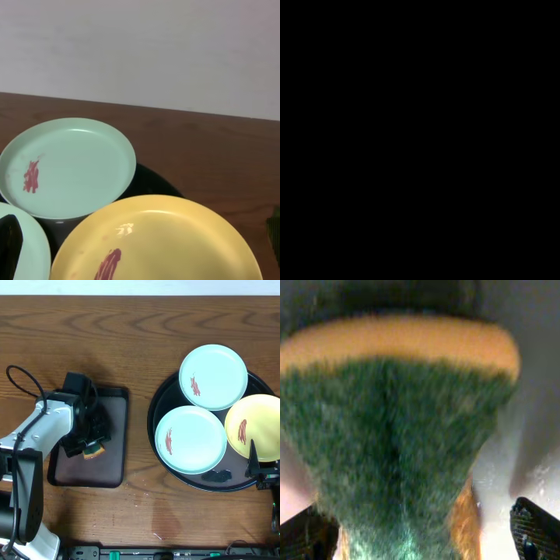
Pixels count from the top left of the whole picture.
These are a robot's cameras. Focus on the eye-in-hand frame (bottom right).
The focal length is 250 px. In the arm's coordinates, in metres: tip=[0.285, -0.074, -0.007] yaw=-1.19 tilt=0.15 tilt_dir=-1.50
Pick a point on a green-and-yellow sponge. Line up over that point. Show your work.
Green-and-yellow sponge: pixel (388, 435)
Where the gripper would land: (422, 510)
Gap right in the picture ≈ -0.010 m
Gap up in the picture ≈ 0.042 m
Picture right, in the arm's axes = (cos(yaw), sin(yaw)) = (cos(-1.19), sin(-1.19)) = (0.372, -0.928)
Picture up, in the arm's axes = (-sin(yaw), cos(yaw)) = (0.928, 0.372)
Move = gap right × picture right + gap up × picture up = -0.010 × (0.372, -0.928) + 0.042 × (0.928, 0.372) = (0.035, 0.025) m
Target = tip + move = (0.285, -0.074) + (0.035, 0.025) = (0.320, -0.049) m
Distance to move = √(0.035² + 0.025²) = 0.043 m
Already lined up (within 0.02 m)? 0.043 ≥ 0.02, so no
